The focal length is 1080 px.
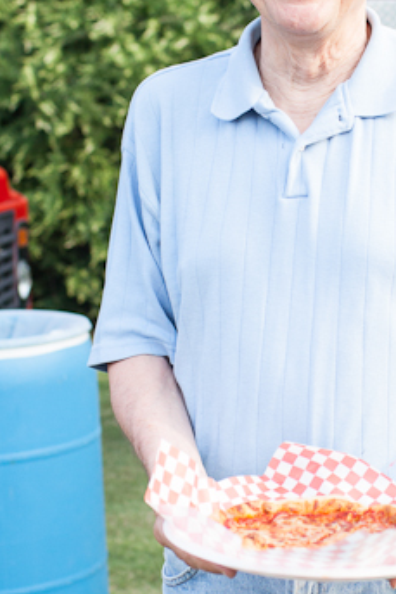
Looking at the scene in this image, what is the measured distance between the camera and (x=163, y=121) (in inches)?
63.8

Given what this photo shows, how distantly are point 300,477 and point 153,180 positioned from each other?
50 cm

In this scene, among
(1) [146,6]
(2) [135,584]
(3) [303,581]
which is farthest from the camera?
(1) [146,6]

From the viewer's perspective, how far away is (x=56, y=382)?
10.6 feet

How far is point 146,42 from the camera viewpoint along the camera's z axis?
8.63 metres

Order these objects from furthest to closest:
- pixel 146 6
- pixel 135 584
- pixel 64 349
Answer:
pixel 146 6 > pixel 135 584 > pixel 64 349

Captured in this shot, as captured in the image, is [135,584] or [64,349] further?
[135,584]

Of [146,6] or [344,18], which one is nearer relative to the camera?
[344,18]

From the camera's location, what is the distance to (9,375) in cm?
315

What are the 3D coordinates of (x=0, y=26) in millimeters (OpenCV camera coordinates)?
(-1752, -2404, 9542)

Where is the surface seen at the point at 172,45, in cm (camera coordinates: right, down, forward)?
(-21, -202, 859)

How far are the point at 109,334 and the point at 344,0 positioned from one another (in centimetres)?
61

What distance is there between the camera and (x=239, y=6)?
8990mm

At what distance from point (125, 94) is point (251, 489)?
7.58 metres

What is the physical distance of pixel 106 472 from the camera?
5.72 m

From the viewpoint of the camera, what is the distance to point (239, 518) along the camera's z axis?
150 cm

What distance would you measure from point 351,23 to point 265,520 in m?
0.72

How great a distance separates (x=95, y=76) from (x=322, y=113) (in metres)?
7.46

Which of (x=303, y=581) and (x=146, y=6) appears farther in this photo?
(x=146, y=6)

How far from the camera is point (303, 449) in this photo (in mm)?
1433

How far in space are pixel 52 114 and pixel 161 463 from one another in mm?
7481

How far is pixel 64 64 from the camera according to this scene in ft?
28.6

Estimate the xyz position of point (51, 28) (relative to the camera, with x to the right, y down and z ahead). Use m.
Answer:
(-1.21, -2.21, 8.81)
